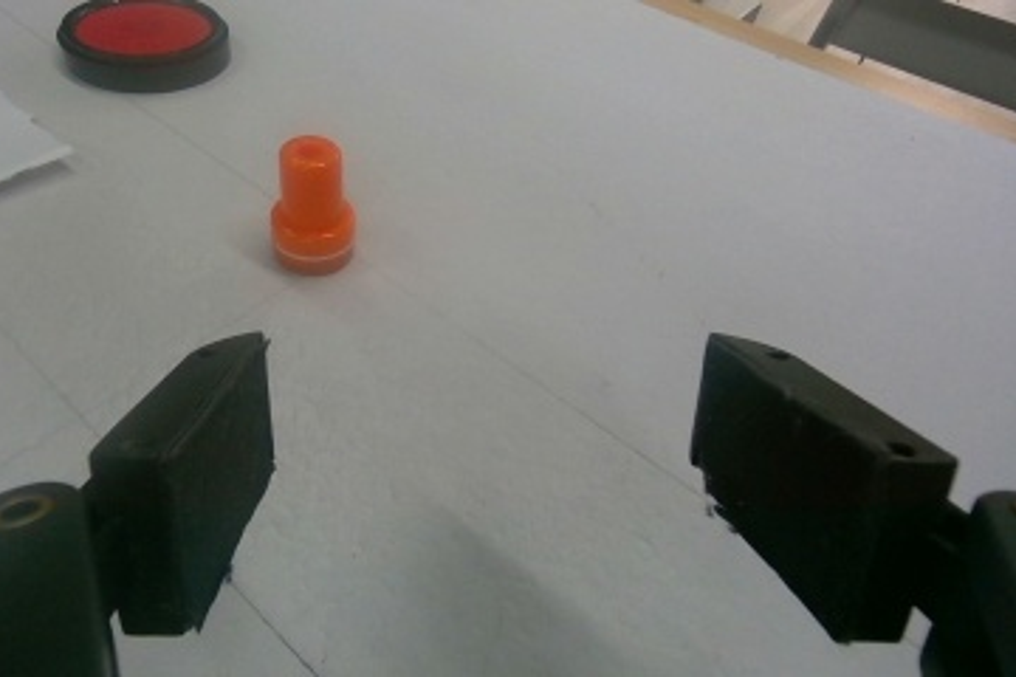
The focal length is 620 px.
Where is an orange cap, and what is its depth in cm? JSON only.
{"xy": [311, 212], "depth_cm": 17.8}
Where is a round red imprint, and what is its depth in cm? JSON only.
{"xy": [136, 29], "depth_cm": 26.3}
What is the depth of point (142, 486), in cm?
6.5
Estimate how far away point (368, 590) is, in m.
0.133
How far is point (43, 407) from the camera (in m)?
0.153
